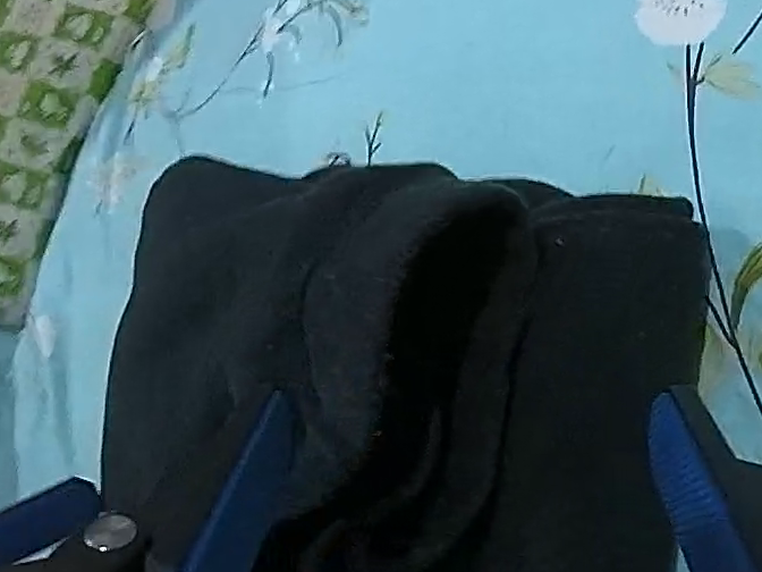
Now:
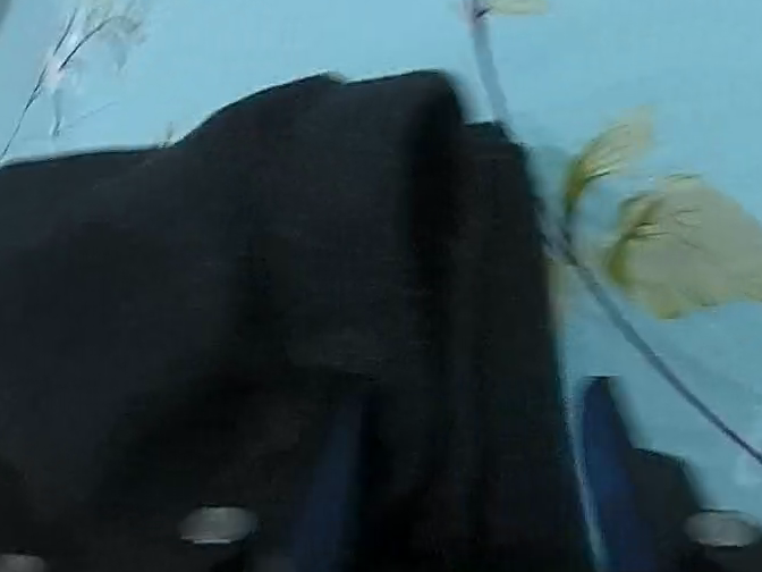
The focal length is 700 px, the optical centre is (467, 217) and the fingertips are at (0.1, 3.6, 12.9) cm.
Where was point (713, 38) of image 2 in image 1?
out of view
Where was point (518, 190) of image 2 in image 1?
[687, 266]
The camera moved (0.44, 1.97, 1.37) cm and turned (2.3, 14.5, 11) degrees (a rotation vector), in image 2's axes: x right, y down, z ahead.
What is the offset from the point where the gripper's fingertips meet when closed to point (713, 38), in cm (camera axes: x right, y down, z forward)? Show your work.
In image 1: out of view, so can't triangulate
Depth ≈ 16.7 cm
Right of the camera ≈ 6.3 cm
Down from the camera ≈ -4.6 cm
Offset = (right, down, depth) - fingertips = (6.3, -4.6, 16.7) - (0.1, 3.6, 12.9) = (6.2, -8.2, 3.8) cm
Between the fingers? no
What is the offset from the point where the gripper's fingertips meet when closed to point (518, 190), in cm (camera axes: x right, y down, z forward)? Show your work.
In image 1: (687, 266)
Lens distortion: small
Without the rotation = (687, 266) rotated by (-2.3, -14.5, -11) degrees = (512, 267)
Disparity in y = 267 - 190 = 77 px
Pixels from centre = 267 - 217 = 50 px
Depth = (focal length × move down - pixels from centre × move ahead) / disparity = (700 × 1.97 - 50 × 1.37) / 77 = (1379 - 68.5) / 77 = 1310.5 / 77 = 17.0 cm
Right of the camera = (x - centre x) × depth / focal length = (518 - 467) × 17.0 / 700 = 1.2 cm
Down from the camera = (y - centre y) × depth / focal length = (190 - 217) × 17.0 / 700 = -0.7 cm
Offset = (right, down, depth) - fingertips = (1.2, -0.7, 17.0) - (0.1, 3.6, 12.9) = (1.1, -4.3, 4.1) cm
Between the fingers? no
